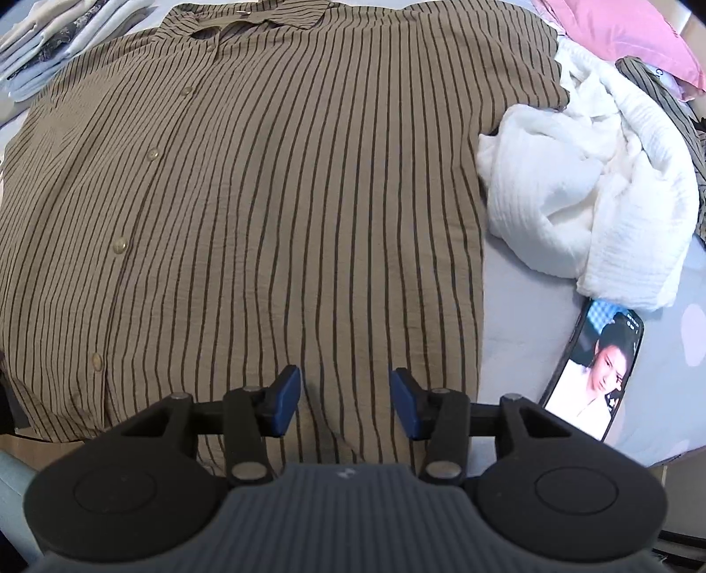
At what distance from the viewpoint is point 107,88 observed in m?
0.322

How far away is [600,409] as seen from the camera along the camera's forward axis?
184 millimetres

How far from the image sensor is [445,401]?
8.9cm

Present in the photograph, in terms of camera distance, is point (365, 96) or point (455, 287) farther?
point (365, 96)

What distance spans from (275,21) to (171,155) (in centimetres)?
26.3

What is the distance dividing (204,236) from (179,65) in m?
0.310

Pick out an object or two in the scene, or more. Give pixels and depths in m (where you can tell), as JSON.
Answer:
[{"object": "crumpled white garment", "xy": [587, 185], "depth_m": 0.190}, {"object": "pink pillow", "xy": [618, 35]}, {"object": "phone", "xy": [595, 375], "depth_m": 0.191}]

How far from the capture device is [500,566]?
3.2cm

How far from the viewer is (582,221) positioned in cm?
19.2

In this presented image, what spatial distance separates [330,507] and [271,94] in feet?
1.123

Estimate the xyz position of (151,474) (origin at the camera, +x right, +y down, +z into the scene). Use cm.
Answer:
(-3.8, 3.4, 5.0)

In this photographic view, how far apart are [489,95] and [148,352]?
1.149 ft

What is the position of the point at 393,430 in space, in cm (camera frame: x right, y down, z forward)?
(2.9, 8.0, 19.1)

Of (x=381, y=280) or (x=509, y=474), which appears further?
(x=381, y=280)

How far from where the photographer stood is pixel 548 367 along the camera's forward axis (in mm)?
205

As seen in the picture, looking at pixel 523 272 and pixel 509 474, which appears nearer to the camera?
pixel 509 474

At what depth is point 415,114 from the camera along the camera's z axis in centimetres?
25.6

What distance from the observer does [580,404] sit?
0.187 metres
